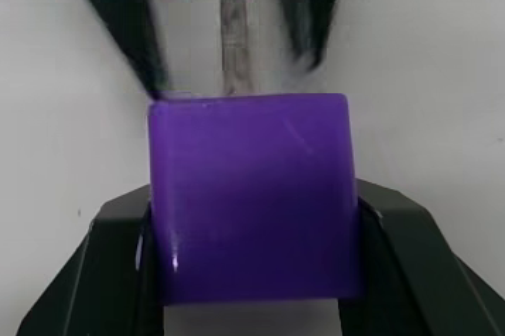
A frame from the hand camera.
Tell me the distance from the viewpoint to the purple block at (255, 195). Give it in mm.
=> Roughly 77 mm
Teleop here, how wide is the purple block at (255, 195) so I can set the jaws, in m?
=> Roughly 0.029 m
